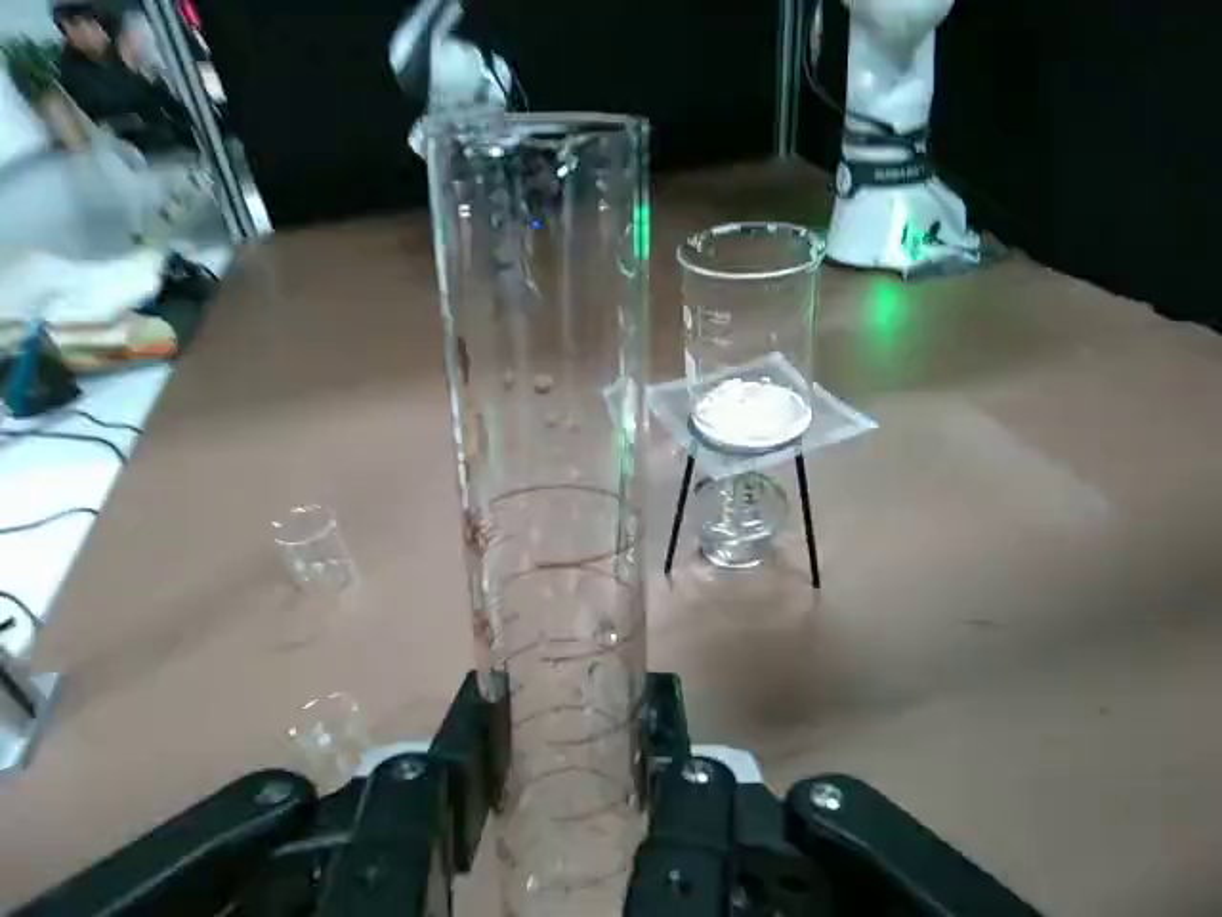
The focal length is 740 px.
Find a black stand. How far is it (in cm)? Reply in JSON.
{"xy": [812, 554], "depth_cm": 54.5}
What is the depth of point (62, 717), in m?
0.51
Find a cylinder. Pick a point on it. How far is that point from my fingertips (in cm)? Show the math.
Where the fingertips would meet: at (575, 709), depth ≈ 15.6 cm
Cylinder: at (541, 195), depth ≈ 10.6 cm
Forward = object depth - fingertip depth = 10.6 - 15.6 = -5.0 cm
Right of the fingertips ≈ -0.2 cm
Down from the fingertips ≈ -9.0 cm
Straight-line distance = √(forward² + right² + down²) = √((-5.0)² + (-0.2)² + (-9.0)²) = 10.3 cm
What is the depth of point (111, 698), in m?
0.52
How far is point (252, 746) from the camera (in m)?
0.48
